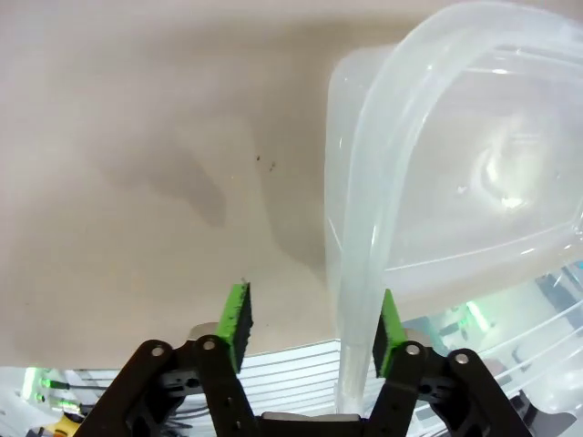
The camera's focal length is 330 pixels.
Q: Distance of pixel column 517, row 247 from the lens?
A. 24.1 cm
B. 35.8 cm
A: A
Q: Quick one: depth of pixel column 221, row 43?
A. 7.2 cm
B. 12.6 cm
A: B
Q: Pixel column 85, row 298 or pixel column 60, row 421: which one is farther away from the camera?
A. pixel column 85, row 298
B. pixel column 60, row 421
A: B
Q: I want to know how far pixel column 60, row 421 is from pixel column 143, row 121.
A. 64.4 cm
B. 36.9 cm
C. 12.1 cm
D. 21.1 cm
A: A
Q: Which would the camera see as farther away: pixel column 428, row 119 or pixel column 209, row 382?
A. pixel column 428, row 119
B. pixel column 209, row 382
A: A
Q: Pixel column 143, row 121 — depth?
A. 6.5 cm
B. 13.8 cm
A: B
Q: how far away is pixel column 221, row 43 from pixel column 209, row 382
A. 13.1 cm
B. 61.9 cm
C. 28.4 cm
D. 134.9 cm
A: A
